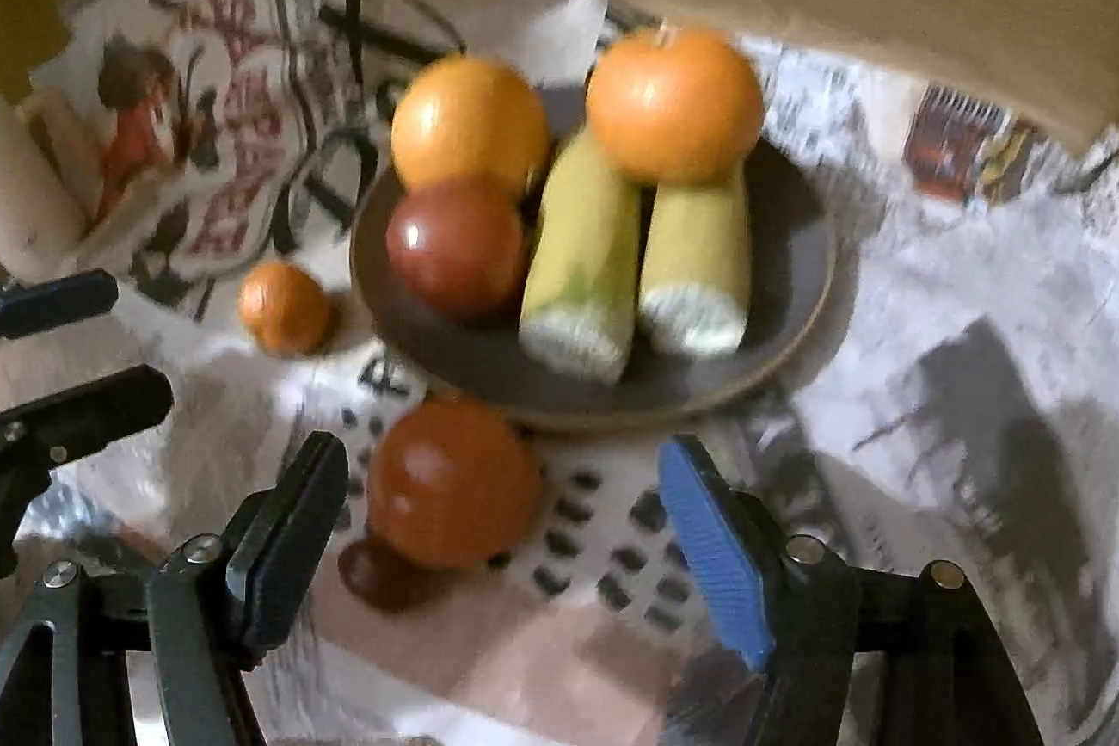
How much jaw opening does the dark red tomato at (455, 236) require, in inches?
1.8 inches.
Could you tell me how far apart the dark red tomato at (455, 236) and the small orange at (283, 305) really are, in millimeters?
73 millimeters.
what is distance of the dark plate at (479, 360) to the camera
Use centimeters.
17.6 centimeters.
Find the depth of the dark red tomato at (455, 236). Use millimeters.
166 millimeters.
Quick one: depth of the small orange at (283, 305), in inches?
7.3 inches.
